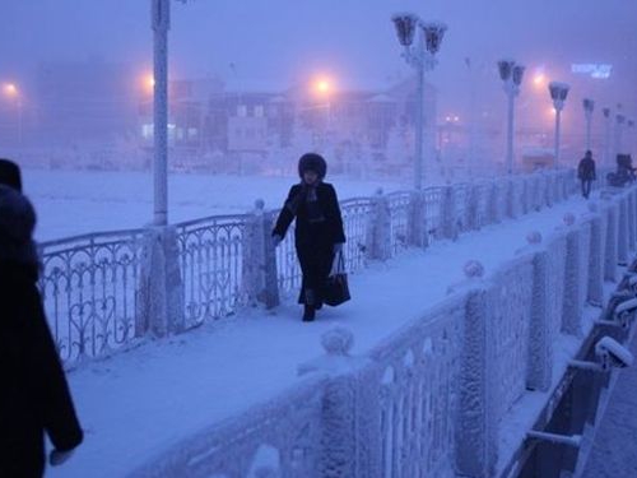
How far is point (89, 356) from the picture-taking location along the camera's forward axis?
656 centimetres

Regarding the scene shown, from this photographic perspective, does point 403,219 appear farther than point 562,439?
Yes

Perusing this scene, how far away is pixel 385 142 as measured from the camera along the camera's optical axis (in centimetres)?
5598

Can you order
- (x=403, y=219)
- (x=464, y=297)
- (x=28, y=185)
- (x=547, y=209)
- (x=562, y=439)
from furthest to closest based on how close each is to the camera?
(x=28, y=185)
(x=547, y=209)
(x=403, y=219)
(x=562, y=439)
(x=464, y=297)

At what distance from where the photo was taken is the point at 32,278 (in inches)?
104

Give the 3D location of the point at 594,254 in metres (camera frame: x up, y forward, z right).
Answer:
(-0.18, 9.83, 3.33)

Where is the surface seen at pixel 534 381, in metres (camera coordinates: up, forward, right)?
(-1.11, 6.34, 1.68)

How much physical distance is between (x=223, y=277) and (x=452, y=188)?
8.67 meters

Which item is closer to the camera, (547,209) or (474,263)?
(474,263)

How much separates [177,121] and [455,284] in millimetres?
61366

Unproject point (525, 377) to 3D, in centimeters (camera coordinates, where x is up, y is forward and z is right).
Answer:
(-107, 627, 159)

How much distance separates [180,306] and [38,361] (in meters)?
5.08

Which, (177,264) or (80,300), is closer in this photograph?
(80,300)

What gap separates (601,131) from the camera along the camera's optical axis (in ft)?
252

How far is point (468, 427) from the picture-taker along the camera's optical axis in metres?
4.53

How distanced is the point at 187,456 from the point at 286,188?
35.4m

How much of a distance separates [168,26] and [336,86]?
2292 inches

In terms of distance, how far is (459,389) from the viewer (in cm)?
453

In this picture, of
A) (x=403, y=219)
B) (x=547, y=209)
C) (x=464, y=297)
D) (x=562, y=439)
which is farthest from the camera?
(x=547, y=209)

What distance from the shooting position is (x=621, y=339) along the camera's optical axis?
10.2 meters

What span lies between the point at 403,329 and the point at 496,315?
1.59 m

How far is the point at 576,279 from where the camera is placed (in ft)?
26.3

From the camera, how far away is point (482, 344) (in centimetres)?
450
